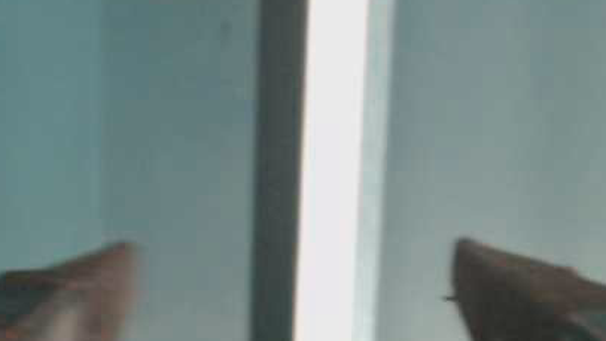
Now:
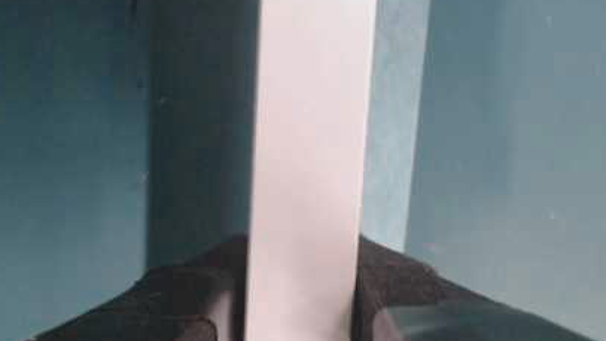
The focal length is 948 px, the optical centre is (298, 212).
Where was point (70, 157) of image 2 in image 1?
[188, 124]
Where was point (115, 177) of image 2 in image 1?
[214, 136]
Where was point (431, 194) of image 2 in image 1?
[398, 142]
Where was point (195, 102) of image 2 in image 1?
[260, 91]
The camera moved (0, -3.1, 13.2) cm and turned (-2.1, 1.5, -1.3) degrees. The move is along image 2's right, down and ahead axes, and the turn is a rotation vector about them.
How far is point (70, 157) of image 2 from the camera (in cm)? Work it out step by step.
Same point in image 1: (188, 124)
Lens distortion: small
With the camera's turn undone = (188, 124) rotated by (2.1, -1.5, 1.3) degrees = (165, 86)
Disparity in x = 165 − 70 = 95 px
Pixels from centre = 165 − 298 = -133 px
Depth = (focal length × move right − pixels from centre × move ahead) / disparity = (948 × 0 − (-133) × 13.2) / 95 = (0 − (-1755.6)) / 95 = 1755.6 / 95 = 18.5 cm
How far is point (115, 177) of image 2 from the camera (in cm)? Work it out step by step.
Same point in image 1: (214, 136)
Lens distortion: small
With the camera's turn undone = (214, 136) rotated by (2.1, -1.5, 1.3) degrees = (191, 98)
Disparity in y = 98 − 177 = -79 px
Pixels from centre = 98 − 212 = -114 px
Depth = (focal length × move down − pixels from centre × move ahead) / disparity = (948 × (-3.1) − (-114) × 13.2) / (-79) = (-2938.8 − (-1504.8)) / (-79) = -1434 / (-79) = 18.2 cm
